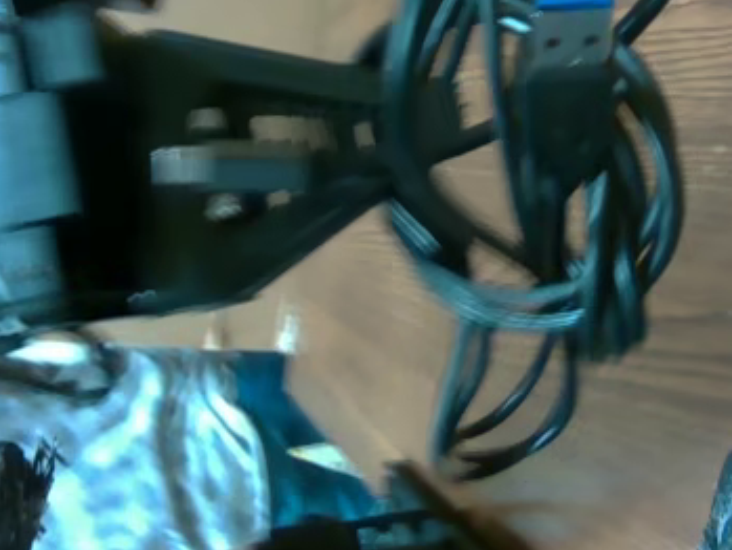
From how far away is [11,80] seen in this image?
137 mm

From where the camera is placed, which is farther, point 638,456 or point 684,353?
point 638,456

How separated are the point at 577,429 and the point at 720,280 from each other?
0.455ft

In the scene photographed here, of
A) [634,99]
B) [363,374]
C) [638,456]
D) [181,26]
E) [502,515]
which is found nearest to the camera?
[634,99]

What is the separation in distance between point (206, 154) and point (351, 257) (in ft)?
2.16

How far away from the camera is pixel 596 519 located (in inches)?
15.96

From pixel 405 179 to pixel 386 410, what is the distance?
1.770ft

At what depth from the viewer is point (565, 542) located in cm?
43.0

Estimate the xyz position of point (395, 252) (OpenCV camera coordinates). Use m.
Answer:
(0.030, -0.023, 0.689)

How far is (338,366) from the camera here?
819 millimetres

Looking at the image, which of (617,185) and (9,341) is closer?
(617,185)

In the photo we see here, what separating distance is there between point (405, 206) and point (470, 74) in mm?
427

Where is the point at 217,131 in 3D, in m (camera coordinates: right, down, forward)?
(-0.036, -0.035, 0.165)

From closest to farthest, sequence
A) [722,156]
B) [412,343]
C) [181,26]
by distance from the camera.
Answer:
[722,156] < [412,343] < [181,26]

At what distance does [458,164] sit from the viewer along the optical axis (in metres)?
0.58

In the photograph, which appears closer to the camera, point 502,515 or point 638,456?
point 638,456

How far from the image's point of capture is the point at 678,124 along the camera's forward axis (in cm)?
35.7

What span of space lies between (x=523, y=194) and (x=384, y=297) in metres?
0.57

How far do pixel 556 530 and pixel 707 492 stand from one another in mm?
126

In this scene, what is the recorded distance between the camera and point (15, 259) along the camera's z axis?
0.14 metres

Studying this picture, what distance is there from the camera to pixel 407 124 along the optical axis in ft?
0.55

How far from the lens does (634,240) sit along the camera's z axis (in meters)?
0.13

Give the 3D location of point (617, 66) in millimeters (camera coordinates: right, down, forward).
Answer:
(44, -37, 116)
